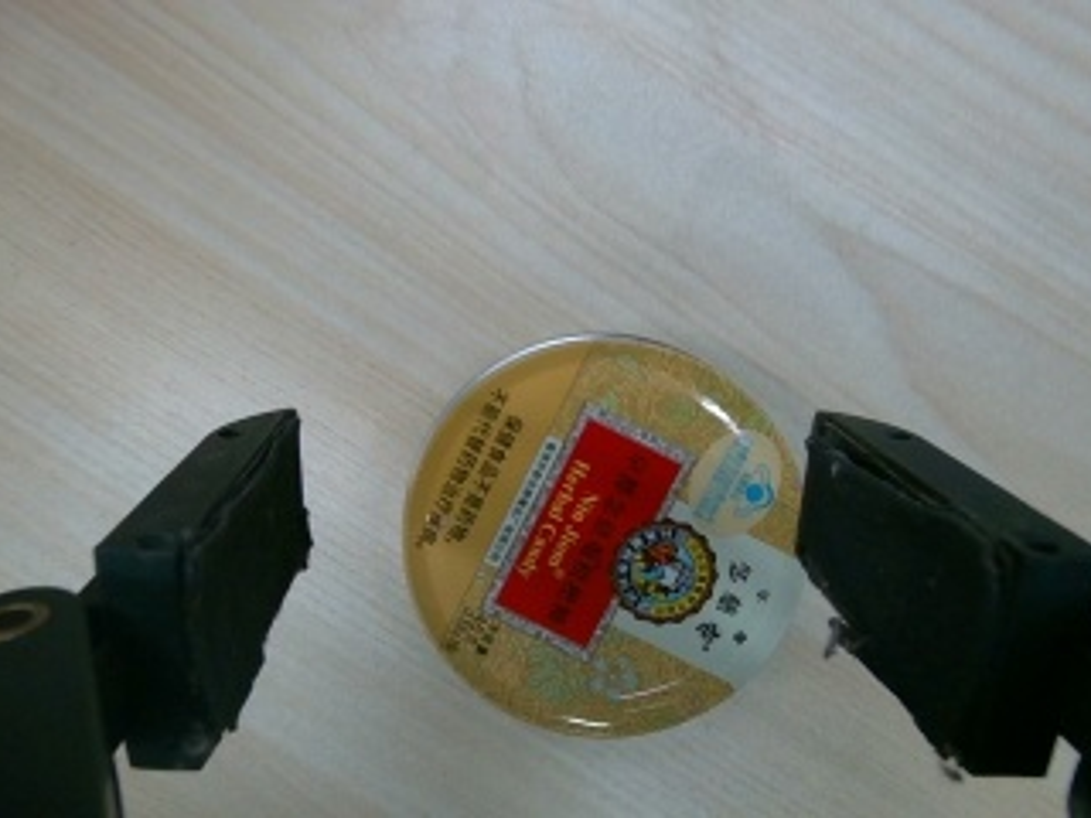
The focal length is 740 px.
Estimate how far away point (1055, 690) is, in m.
0.07
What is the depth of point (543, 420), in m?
0.13
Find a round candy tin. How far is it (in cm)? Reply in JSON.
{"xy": [605, 574], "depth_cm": 12.8}
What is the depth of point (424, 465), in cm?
12.8
